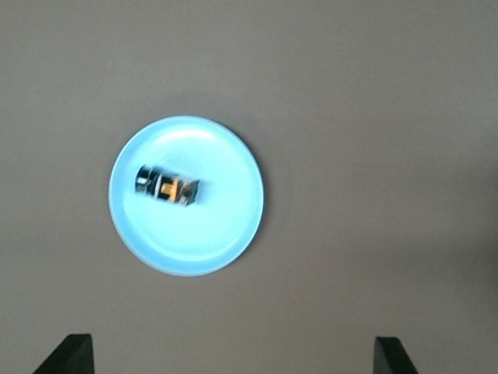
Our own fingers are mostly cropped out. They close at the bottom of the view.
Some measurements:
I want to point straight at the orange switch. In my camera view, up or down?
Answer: up
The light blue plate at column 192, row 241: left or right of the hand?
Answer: left
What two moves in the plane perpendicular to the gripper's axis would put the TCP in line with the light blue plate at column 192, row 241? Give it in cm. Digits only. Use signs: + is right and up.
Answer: -7.5, -4.4
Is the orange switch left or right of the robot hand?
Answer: left
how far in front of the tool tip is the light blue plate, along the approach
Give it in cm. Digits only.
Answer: 40.3
